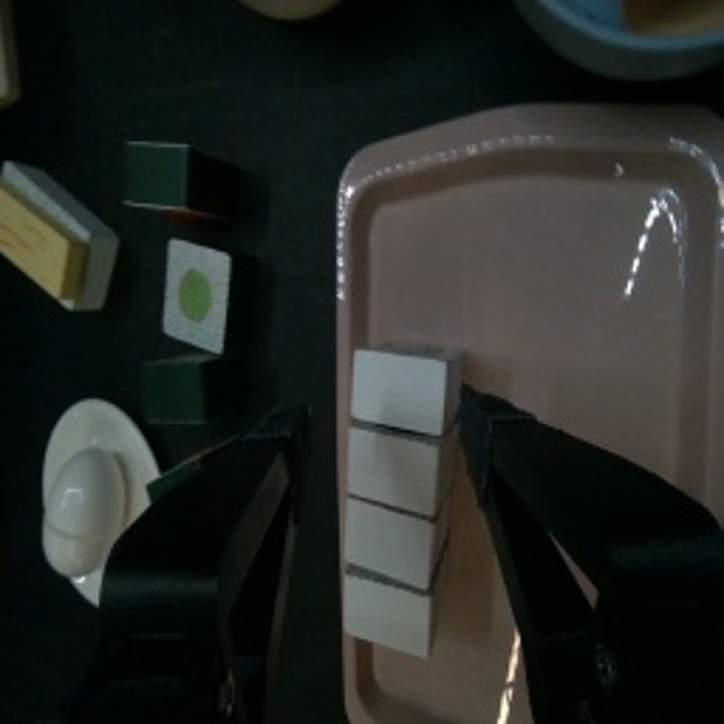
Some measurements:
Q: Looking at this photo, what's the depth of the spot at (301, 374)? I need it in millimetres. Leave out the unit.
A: 250
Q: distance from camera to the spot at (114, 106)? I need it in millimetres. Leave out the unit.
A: 282
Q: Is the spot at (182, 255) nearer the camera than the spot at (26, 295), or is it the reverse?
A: spot at (182, 255)
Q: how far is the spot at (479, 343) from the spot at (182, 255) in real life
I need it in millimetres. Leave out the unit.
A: 165
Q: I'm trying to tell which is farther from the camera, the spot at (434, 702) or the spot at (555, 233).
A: spot at (434, 702)
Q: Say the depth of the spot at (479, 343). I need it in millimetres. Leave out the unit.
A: 213
